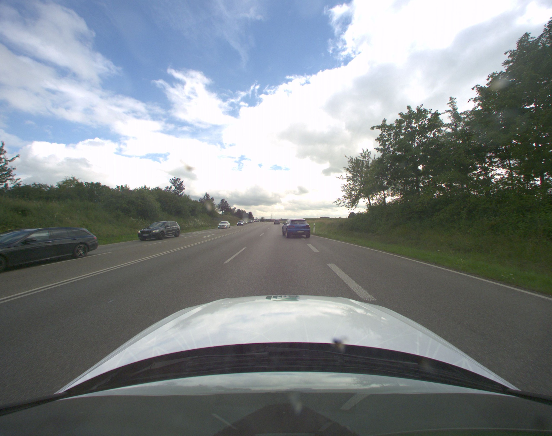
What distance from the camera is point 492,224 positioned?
31.2 feet

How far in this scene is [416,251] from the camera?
30.5 feet

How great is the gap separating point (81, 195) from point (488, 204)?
40.4 m

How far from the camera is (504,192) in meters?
10.3

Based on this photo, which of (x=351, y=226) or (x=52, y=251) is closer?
(x=52, y=251)

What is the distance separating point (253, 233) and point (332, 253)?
48.5 ft

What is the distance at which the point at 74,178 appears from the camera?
2802cm

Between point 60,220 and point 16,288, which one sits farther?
point 60,220

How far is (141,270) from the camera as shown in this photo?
22.1 feet

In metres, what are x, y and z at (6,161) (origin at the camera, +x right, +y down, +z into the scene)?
(-25.74, -5.11, 19.48)

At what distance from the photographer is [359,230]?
1868cm

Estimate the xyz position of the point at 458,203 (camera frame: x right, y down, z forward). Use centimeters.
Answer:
(1076, -78, 1243)

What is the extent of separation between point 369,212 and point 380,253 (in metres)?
11.9

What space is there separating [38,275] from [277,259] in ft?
25.0

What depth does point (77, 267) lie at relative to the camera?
7.47m

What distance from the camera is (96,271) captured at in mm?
6695

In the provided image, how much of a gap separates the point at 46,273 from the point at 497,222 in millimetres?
17826

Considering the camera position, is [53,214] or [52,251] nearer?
[52,251]

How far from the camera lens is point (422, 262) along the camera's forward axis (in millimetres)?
7107

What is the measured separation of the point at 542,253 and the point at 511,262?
2.71 feet

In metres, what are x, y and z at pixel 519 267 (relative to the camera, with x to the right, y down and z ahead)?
(8.06, 1.67, 6.93)

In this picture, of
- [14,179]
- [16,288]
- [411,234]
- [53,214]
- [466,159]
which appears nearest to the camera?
[16,288]

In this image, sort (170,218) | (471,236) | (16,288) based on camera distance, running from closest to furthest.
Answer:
(16,288) < (471,236) < (170,218)
